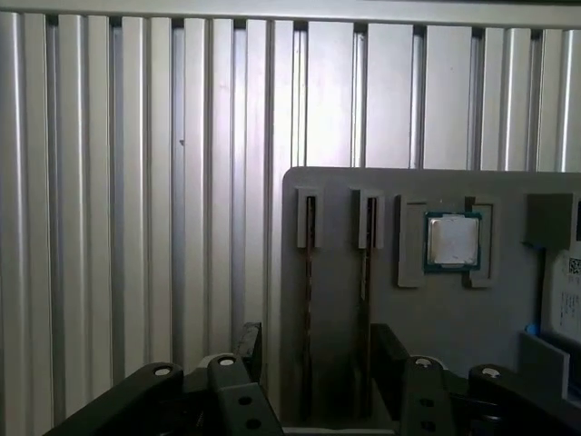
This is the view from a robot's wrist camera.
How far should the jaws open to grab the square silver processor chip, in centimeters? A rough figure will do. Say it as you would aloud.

three centimetres

